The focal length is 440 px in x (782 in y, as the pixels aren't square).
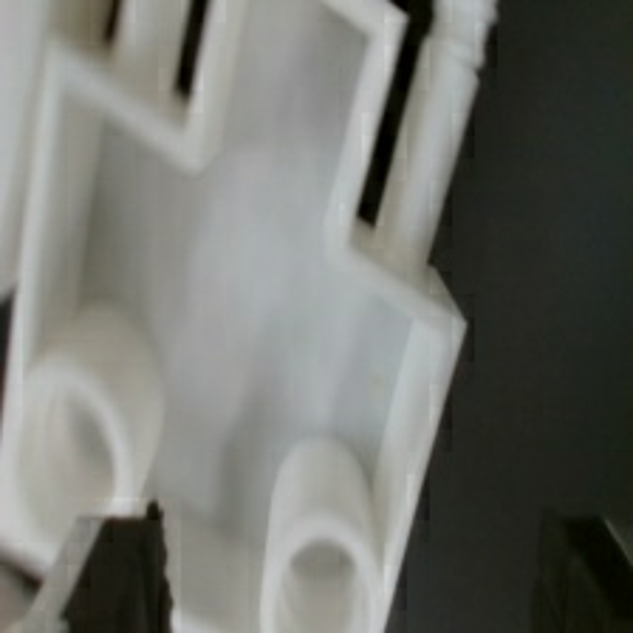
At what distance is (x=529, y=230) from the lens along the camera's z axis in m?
0.13

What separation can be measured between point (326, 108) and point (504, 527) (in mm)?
98

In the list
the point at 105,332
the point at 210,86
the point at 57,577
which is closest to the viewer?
the point at 57,577

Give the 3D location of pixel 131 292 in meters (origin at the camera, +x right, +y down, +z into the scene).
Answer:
(-0.055, -0.003, 0.131)

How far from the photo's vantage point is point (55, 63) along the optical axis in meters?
0.10

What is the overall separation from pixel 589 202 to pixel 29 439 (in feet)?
0.53

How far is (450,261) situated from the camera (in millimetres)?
135

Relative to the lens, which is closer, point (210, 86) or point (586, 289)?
point (210, 86)

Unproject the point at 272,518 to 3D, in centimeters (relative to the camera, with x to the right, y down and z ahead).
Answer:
(-1.4, 3.4, 12.9)

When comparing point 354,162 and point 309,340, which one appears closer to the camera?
point 354,162

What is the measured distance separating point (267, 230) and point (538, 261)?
82 millimetres

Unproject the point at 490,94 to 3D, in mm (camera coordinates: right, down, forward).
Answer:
(48, -35, 128)

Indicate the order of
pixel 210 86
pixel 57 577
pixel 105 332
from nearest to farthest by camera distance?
1. pixel 57 577
2. pixel 210 86
3. pixel 105 332

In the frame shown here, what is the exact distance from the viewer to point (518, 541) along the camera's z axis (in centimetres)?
15.1

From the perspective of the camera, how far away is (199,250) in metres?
0.13

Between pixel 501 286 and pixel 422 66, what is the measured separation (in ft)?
0.17

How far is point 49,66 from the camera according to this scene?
9.5cm

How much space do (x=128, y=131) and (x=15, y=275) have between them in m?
0.04

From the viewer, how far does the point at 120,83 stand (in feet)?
0.33

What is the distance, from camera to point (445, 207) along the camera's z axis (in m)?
0.13

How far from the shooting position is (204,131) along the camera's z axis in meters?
0.10

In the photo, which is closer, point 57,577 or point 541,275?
point 57,577

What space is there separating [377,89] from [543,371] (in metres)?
0.08
